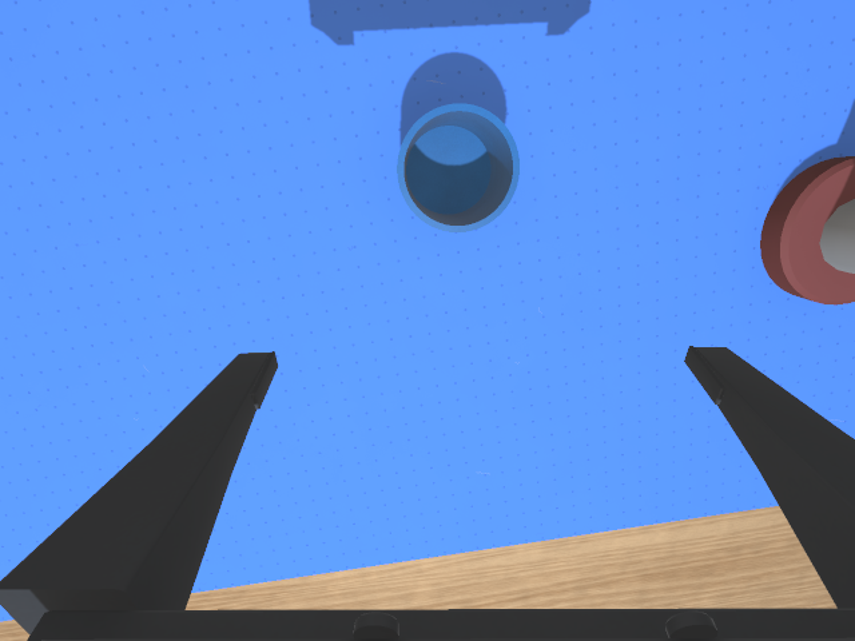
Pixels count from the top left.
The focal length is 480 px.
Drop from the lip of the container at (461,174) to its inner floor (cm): 5.4
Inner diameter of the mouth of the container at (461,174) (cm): 5.3
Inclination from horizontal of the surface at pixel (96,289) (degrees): 0
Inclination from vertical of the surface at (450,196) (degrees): 90
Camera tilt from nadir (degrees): 17
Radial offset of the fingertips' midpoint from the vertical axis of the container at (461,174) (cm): 4.3
